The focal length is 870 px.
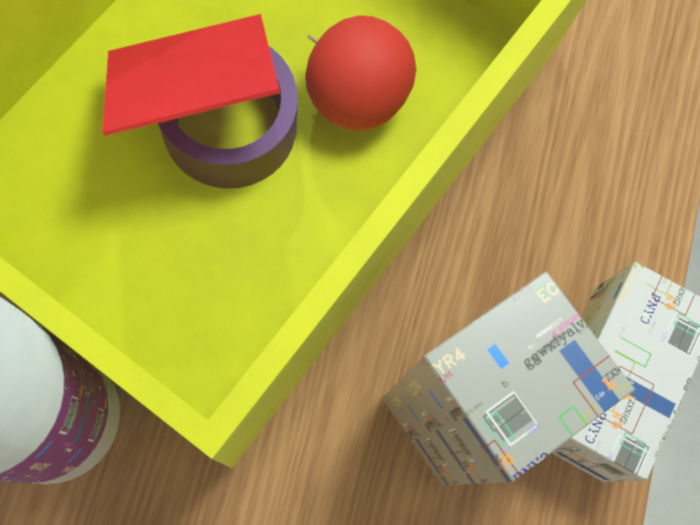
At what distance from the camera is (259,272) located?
2.022 ft

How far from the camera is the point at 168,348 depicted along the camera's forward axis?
0.598m

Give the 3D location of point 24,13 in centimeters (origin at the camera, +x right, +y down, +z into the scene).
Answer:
(-21.4, -16.4, 57.5)

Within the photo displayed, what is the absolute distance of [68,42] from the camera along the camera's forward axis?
25.31 inches

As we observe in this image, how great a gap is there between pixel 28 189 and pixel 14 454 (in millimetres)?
265

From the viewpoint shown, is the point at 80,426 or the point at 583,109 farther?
the point at 583,109

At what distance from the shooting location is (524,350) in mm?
423

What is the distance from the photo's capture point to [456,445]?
47.2cm

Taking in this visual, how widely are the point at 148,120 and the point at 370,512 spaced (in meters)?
0.292

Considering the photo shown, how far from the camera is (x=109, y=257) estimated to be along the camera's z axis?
61.1 cm

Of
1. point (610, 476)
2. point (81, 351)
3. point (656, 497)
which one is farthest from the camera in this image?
point (656, 497)

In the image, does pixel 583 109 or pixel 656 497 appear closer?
pixel 583 109

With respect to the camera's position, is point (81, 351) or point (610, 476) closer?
point (81, 351)

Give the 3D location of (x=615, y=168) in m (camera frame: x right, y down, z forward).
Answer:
(0.200, -0.071, 0.660)

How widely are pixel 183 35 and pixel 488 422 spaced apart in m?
0.352

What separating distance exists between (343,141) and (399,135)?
0.138ft

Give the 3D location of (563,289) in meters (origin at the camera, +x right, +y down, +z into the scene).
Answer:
(0.155, 0.019, 0.633)

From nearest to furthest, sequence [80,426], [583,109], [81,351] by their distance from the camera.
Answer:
[81,351]
[80,426]
[583,109]

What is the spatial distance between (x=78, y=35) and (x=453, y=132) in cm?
32.7

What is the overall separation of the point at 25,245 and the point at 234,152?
163 millimetres

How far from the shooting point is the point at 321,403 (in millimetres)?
599

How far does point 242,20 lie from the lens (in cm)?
60.8

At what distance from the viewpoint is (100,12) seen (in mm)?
654
